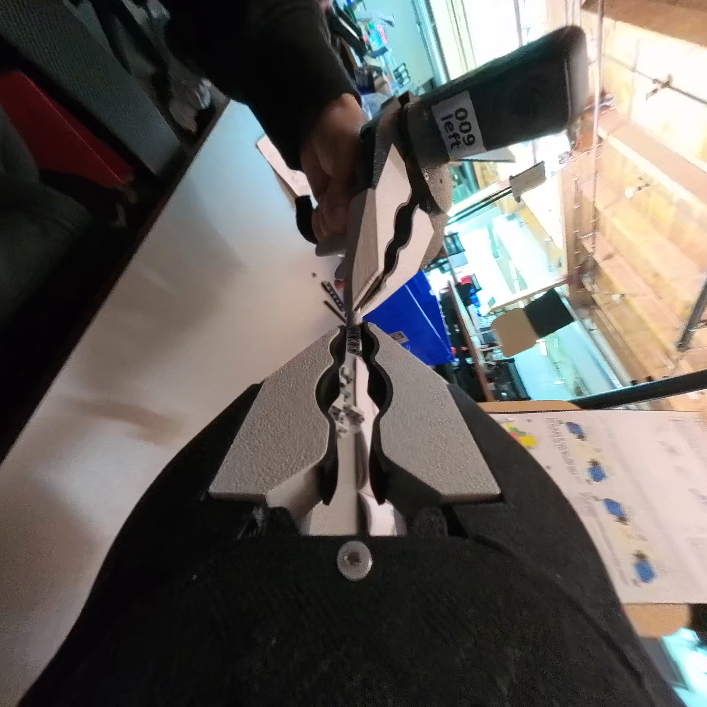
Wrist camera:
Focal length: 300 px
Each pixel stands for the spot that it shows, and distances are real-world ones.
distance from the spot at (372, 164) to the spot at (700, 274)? 5782 mm
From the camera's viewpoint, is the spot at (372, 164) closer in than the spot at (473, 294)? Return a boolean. true
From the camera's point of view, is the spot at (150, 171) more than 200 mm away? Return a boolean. true
